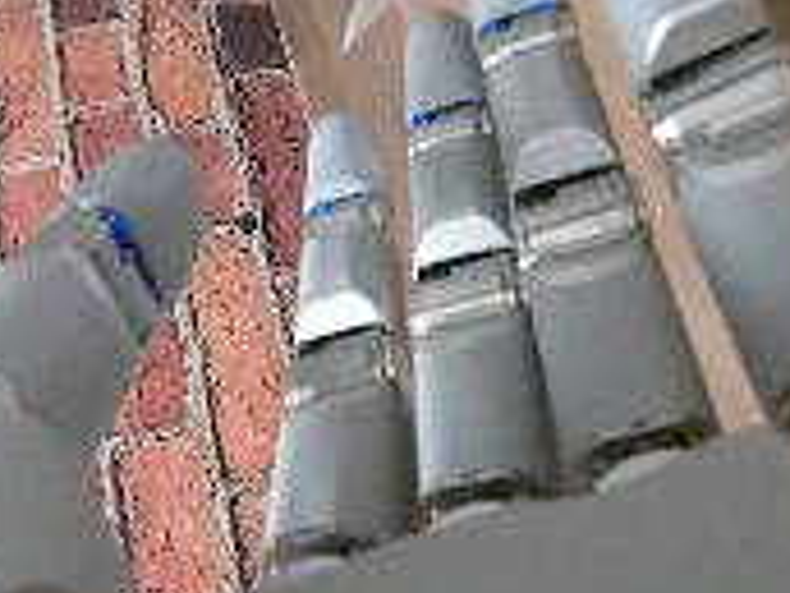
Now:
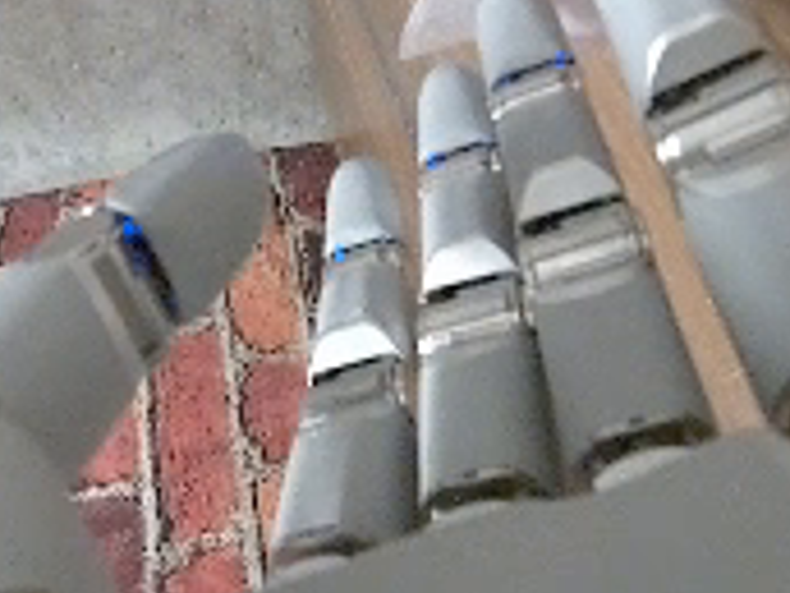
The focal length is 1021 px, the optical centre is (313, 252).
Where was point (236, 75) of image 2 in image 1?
out of view
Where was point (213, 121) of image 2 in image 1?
out of view
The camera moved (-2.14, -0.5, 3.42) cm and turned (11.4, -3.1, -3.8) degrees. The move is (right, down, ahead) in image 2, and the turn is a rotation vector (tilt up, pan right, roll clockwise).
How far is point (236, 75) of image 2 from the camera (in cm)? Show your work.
Match in image 1: out of view, so can't triangulate
Estimated depth ≈ 106.3 cm
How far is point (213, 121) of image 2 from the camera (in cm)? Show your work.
Match in image 1: out of view, so can't triangulate
Estimated depth ≈ 109.3 cm
